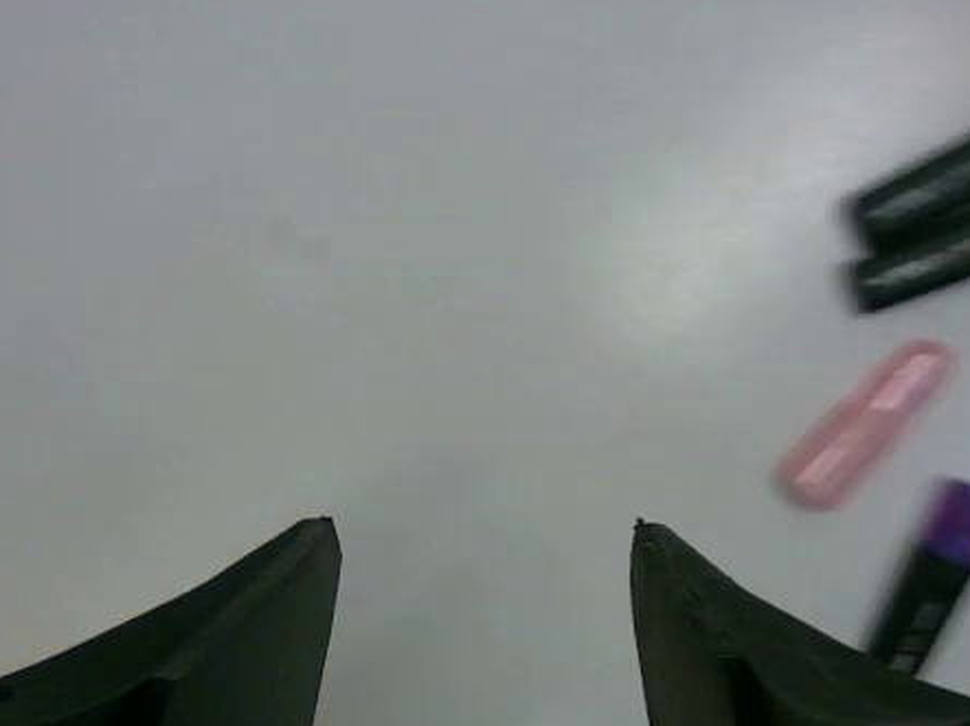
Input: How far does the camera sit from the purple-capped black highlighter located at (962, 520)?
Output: 36.4 centimeters
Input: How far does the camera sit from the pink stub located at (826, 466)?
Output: 36.5 centimeters
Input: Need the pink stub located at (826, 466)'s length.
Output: 9.0 centimeters
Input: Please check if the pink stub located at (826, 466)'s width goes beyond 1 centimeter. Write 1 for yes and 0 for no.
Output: 1
